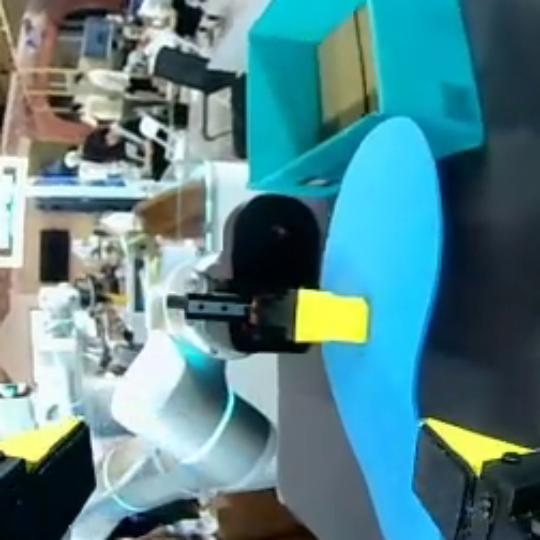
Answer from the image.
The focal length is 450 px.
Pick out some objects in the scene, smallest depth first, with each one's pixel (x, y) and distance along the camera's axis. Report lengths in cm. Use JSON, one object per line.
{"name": "brown cardboard box", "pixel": [346, 67], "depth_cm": 67.1}
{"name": "brown cardboard box", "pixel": [178, 213], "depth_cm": 148.2}
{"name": "white chair", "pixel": [174, 144], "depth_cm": 405.7}

